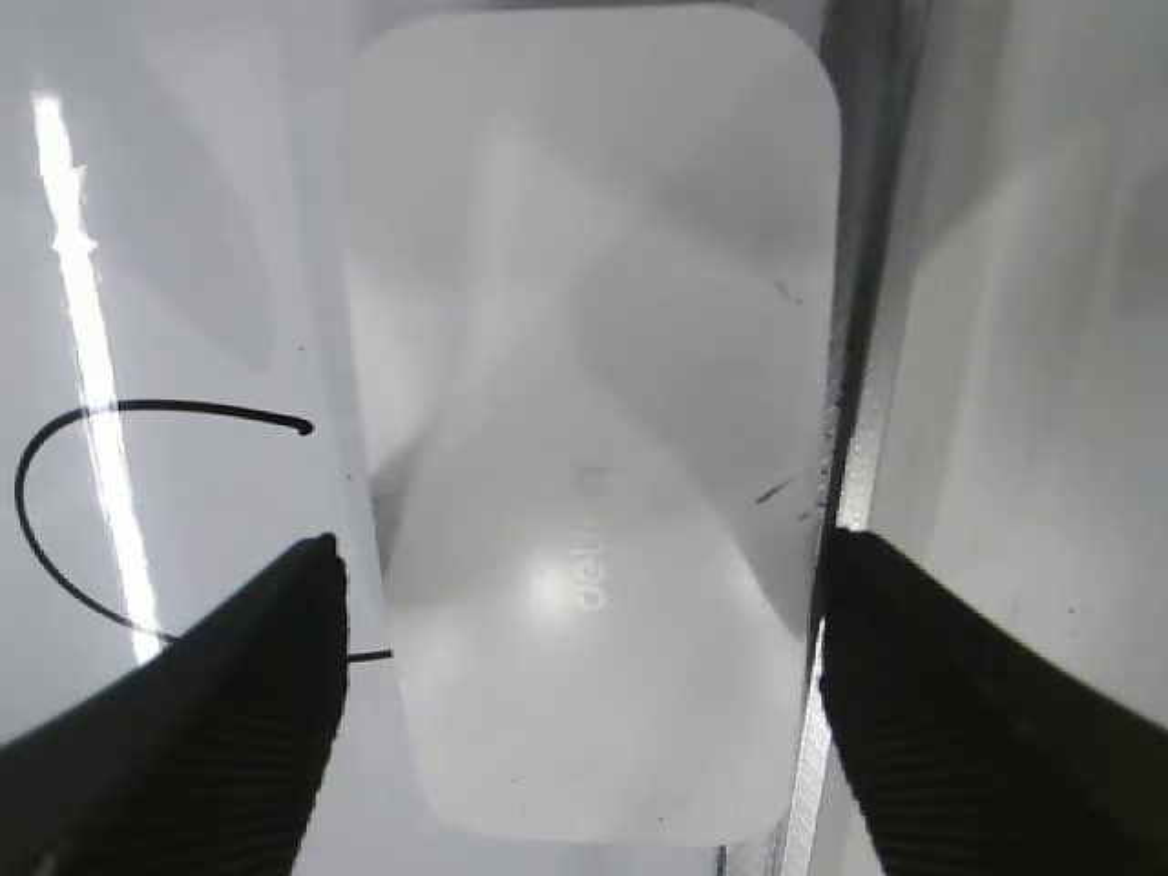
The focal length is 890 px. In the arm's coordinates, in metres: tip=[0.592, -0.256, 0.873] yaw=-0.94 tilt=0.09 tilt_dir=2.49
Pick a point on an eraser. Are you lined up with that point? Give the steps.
Eraser: pixel (594, 404)
Where the gripper would land: (580, 581)
Error right in the image: about 0.001 m
Error up in the image: about 0.027 m
Image right, in the arm's axes = (cos(yaw), sin(yaw)) = (cos(-0.94), sin(-0.94)) = (0.590, -0.808)
Image up, in the arm's axes = (-sin(yaw), cos(yaw)) = (0.808, 0.590)
Move = error right * image right + error up * image up = 0.001 * (0.590, -0.808) + 0.027 * (0.808, 0.590) = (0.022, 0.015) m
Goal = tip + move = (0.592, -0.256) + (0.022, 0.015) = (0.614, -0.241) m
Length of the move = sqrt(0.022^2 + 0.015^2) = 0.027 m
Lined up (within 0.02 m)? 0.027 >= 0.02, so no
